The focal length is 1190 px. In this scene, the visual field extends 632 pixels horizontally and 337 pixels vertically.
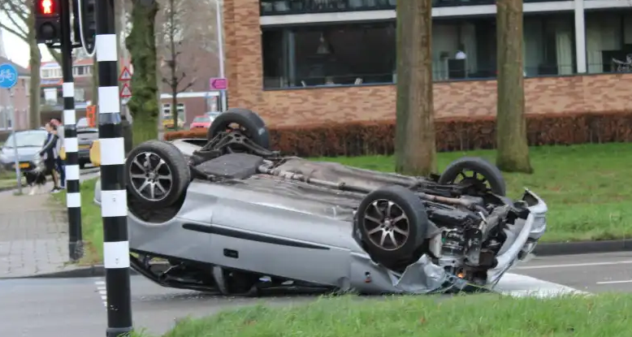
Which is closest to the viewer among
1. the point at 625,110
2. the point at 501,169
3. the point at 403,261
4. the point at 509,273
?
the point at 403,261

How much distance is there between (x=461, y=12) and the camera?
38186 millimetres

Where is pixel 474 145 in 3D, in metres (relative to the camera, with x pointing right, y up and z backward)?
(4.72, 0.68, -35.40)

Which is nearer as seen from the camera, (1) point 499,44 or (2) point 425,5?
(2) point 425,5

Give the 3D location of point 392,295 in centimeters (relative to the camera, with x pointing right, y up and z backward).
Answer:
(68, -114, -1058)

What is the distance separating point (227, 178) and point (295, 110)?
2598cm

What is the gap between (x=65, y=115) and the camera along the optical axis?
16.4m

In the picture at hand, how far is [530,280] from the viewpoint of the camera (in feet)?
40.4

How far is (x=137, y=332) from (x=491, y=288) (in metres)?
3.99

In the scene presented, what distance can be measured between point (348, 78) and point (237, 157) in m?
26.3

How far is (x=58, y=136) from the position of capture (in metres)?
32.0

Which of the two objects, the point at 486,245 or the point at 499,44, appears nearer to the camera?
the point at 486,245

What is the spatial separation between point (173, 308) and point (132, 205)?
1.06 metres

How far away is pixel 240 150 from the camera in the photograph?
499 inches

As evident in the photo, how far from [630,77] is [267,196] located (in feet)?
94.9

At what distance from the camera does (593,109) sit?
37838 mm

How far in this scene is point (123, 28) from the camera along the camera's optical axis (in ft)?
208

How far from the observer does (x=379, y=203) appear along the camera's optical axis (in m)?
10.7

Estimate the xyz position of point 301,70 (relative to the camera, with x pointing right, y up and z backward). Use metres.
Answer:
(-0.46, 3.15, -38.27)

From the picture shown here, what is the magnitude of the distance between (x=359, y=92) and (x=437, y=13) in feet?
11.9

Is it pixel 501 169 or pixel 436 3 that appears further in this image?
pixel 436 3

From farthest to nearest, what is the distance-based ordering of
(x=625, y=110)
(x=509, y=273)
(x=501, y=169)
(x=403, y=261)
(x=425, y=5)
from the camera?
1. (x=625, y=110)
2. (x=501, y=169)
3. (x=425, y=5)
4. (x=509, y=273)
5. (x=403, y=261)

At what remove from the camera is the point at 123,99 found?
42091 millimetres
